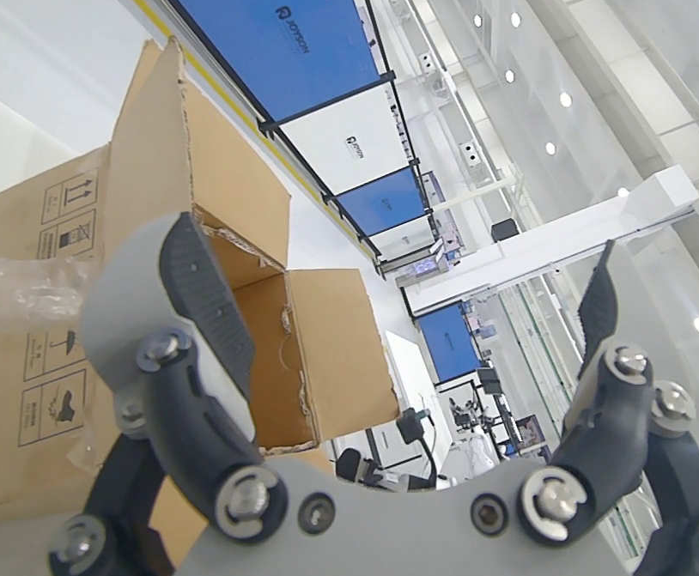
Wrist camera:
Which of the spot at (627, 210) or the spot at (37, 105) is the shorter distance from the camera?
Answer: The spot at (37, 105).
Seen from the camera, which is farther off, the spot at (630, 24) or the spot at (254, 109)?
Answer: The spot at (630, 24).
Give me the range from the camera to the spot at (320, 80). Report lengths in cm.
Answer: Approx. 298 cm.
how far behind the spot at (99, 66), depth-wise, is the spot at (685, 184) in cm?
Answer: Approx. 388 cm.
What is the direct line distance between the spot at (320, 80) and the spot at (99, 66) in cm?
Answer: Approx. 174 cm.
